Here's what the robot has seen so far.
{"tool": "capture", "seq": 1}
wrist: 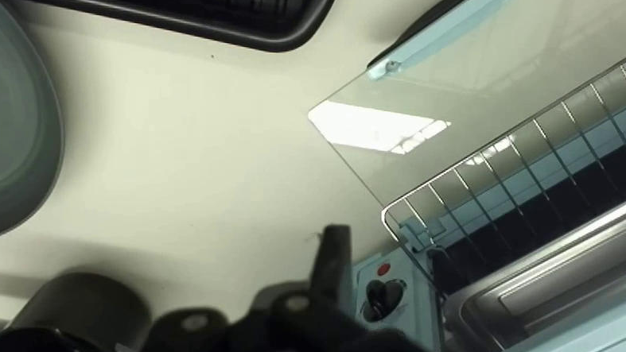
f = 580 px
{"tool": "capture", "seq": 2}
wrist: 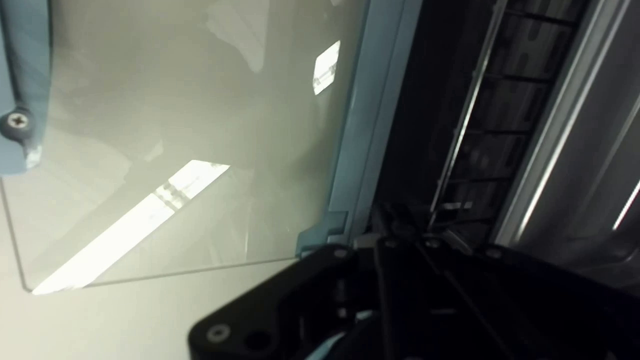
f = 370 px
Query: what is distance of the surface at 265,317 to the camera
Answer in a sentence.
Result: I'd estimate 0.092 meters.
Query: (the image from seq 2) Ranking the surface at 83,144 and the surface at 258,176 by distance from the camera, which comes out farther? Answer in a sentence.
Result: The surface at 258,176 is more distant.
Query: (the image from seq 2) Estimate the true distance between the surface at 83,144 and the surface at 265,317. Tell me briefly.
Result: Somewhere around 0.100 meters.
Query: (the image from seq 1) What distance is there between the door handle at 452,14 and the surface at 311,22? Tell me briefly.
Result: Roughly 0.098 meters.
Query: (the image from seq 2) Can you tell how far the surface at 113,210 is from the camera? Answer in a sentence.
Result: The surface at 113,210 sits about 0.153 meters away.
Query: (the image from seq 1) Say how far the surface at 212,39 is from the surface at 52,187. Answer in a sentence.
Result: It comes to 0.178 meters.
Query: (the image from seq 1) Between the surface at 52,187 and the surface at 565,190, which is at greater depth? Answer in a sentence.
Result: I'd go with the surface at 52,187.
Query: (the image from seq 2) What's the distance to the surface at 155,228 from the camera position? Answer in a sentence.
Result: It's 0.164 meters away.
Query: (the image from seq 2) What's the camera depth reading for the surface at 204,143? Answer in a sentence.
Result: The depth is 0.157 meters.
